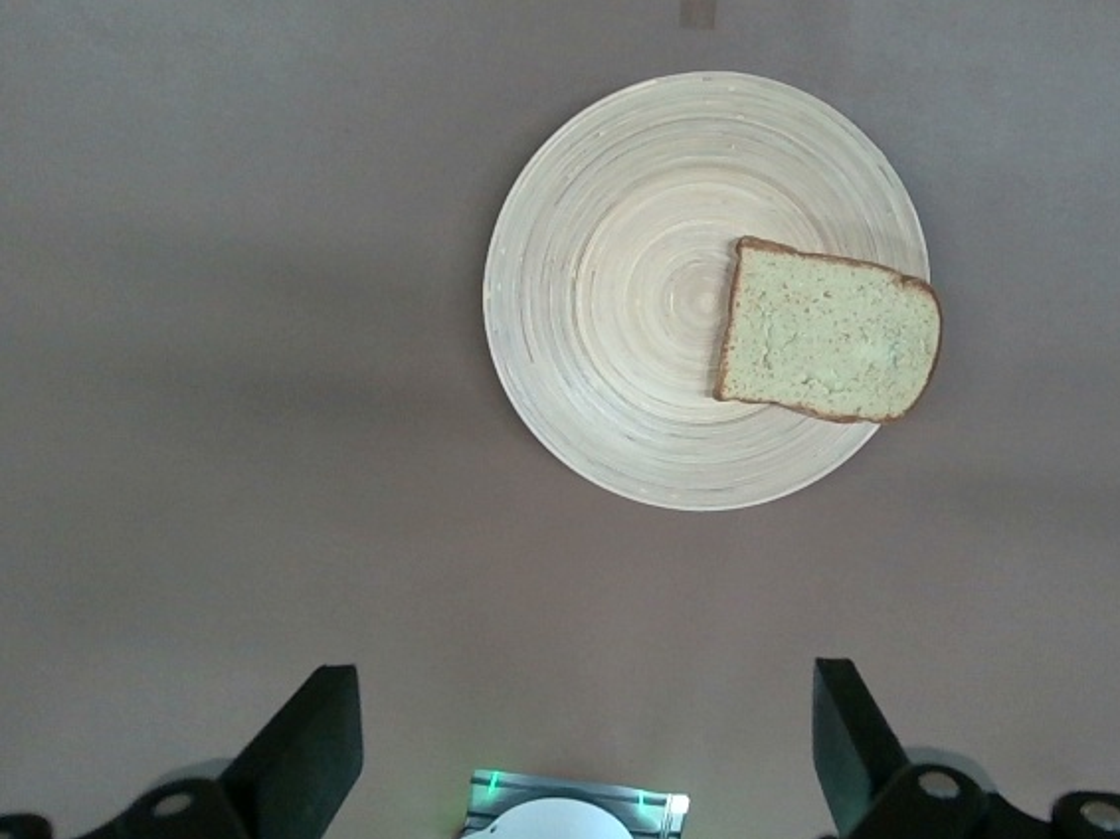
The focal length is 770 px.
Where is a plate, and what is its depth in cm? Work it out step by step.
Location: (612, 299)
Endpoints: (625, 496), (772, 81)
Span in the image = √((772 - 625)² + (496 - 81)²) = 440 px
Real span ≈ 29.8 cm
Depth = focal length × real span / span in the image = 770 × 29.8 / 440 = 52.1 cm
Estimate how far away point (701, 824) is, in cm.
69.1
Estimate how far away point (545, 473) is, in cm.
59.7
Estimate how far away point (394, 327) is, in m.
0.563
